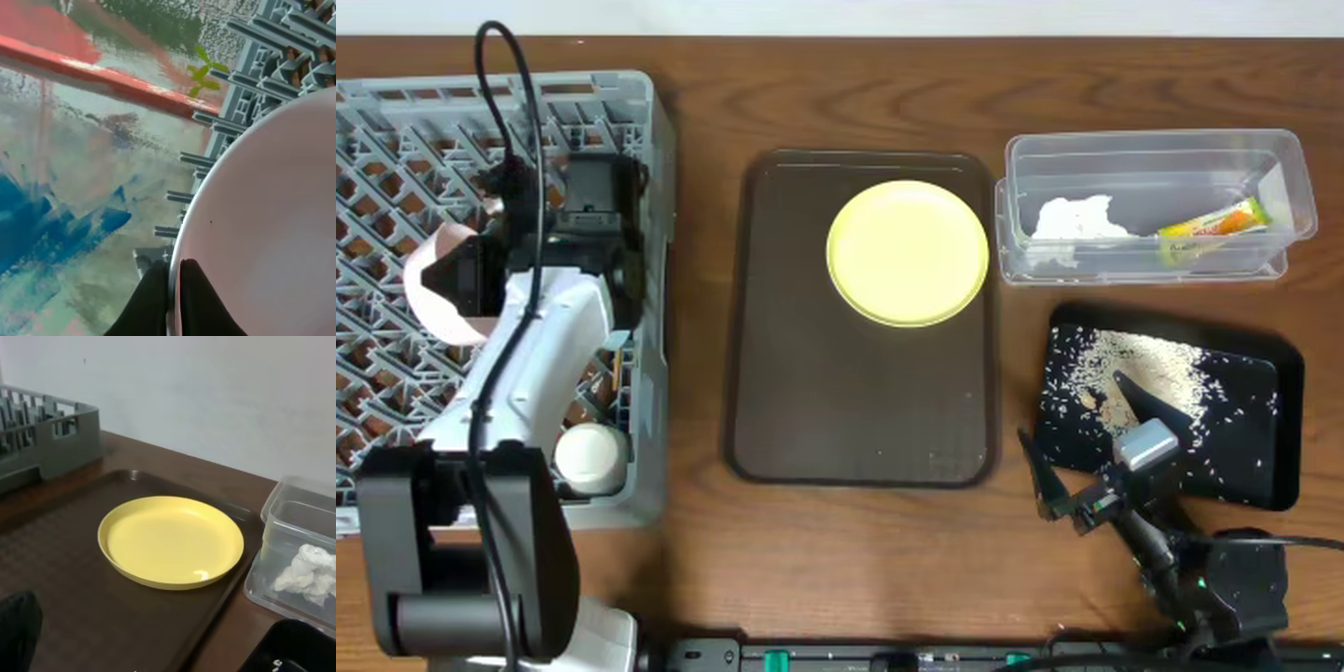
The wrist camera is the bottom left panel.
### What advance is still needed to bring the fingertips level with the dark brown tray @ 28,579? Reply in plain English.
Around 18.7 centimeters to go.

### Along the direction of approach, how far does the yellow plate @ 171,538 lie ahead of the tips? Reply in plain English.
The yellow plate @ 171,538 is 27.7 centimeters ahead.

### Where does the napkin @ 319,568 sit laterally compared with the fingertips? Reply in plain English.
12.6 centimeters right, roughly.

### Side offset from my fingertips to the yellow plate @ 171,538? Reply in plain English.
1.9 centimeters left.

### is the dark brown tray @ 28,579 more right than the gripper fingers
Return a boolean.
False

